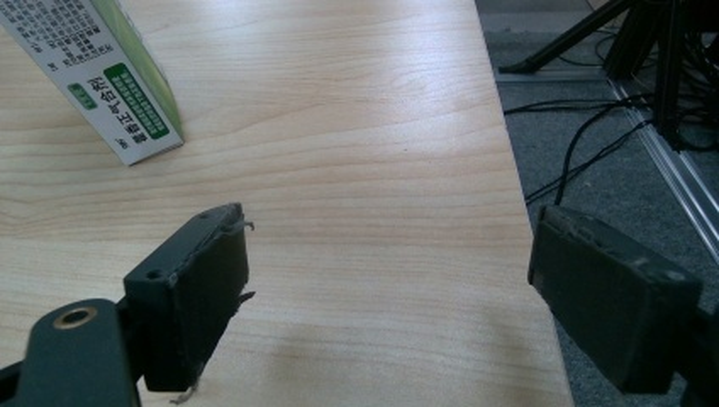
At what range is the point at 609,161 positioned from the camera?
101.1 centimetres

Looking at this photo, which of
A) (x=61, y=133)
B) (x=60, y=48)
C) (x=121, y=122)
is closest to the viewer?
(x=60, y=48)

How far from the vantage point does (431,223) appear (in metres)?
0.14

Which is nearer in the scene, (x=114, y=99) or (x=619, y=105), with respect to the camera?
(x=114, y=99)

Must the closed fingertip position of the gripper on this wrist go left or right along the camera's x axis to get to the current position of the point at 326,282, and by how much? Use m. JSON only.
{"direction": "left", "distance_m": 0.020}

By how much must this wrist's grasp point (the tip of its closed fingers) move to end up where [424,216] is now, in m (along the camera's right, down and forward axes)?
(0.016, -0.002, 0.026)

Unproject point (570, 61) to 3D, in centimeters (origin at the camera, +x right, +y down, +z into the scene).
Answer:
(77.3, -51.6, 133.6)

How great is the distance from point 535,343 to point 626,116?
131.1cm

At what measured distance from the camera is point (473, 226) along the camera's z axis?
0.13 metres

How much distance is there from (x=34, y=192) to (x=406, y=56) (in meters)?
0.19

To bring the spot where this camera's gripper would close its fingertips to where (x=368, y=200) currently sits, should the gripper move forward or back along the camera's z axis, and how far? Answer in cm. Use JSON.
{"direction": "forward", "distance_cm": 3.3}

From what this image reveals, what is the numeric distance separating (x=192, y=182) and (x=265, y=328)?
0.08m

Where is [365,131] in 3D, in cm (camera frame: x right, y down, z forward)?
(0.3, -3.3, 17.1)

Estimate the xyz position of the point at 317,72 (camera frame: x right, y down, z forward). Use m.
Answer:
(-0.023, -0.073, 0.206)

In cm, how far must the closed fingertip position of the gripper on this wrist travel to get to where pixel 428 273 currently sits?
2.5

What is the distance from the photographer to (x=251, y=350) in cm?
11.2

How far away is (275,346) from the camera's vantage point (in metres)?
0.11

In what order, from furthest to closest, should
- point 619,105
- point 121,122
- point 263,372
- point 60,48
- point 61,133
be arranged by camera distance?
1. point 619,105
2. point 61,133
3. point 121,122
4. point 60,48
5. point 263,372

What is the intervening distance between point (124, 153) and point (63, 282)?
60 millimetres

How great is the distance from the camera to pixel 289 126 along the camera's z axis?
0.18 metres

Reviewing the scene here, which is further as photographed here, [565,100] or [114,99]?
[565,100]

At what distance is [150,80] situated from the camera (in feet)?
0.52

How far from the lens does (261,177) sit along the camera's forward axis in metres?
0.16

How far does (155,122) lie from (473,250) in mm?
144

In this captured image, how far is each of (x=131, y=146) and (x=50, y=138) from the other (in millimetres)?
62

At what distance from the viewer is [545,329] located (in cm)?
10.9

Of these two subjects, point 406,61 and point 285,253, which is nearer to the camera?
point 285,253
